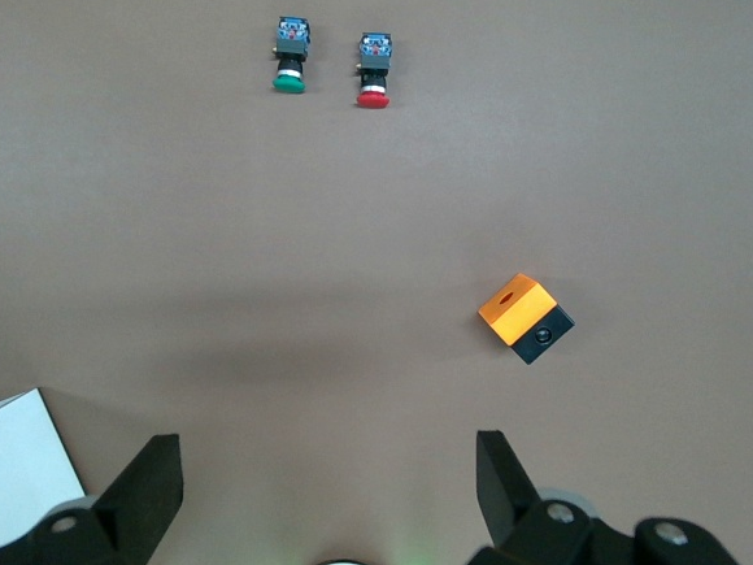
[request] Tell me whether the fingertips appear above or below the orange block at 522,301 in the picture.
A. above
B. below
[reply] B
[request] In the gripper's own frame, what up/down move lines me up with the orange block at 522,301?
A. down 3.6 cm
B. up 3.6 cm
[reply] A
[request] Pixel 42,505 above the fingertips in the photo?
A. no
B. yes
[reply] A
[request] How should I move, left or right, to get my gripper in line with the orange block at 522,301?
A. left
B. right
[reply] B
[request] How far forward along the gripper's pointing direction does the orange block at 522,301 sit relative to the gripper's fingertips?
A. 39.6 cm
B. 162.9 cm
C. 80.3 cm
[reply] A
